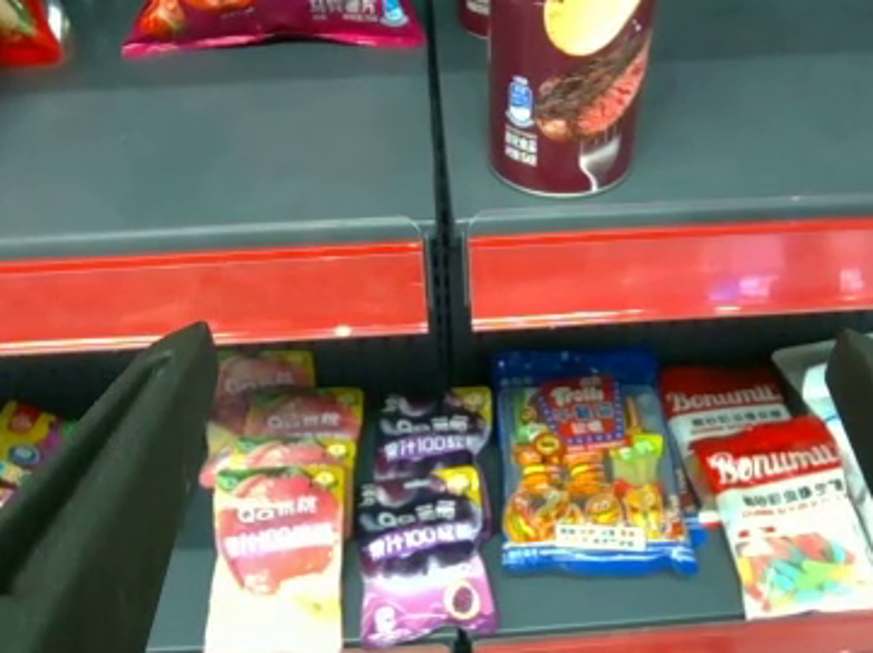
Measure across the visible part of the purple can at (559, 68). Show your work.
Actual size ≈ 6.4 cm
Opposite edges: (489, 68), (646, 68)
Size in pixels = 646 - 489 = 157 px
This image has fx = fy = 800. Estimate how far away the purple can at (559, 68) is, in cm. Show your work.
Depth = focal length · actual size / size in pixels = 800 · 6.4 / 157 = 32.6 cm
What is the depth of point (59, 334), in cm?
34.4
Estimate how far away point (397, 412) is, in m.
0.752
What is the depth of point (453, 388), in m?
0.783
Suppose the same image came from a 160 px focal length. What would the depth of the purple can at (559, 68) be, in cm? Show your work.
Depth = focal length · actual size / size in pixels = 160 · 6.4 / 157 = 6.5 cm
